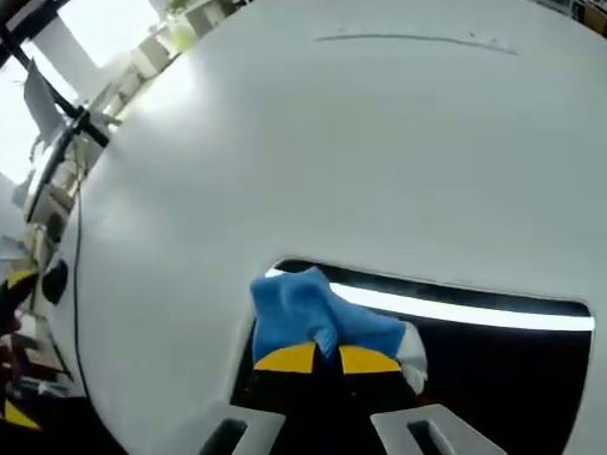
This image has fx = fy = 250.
point (396, 249) camera distance: 15 cm
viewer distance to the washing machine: not in view
measured distance the blue cleaning cloth at pixel (308, 309) to point (311, 358): 3 cm
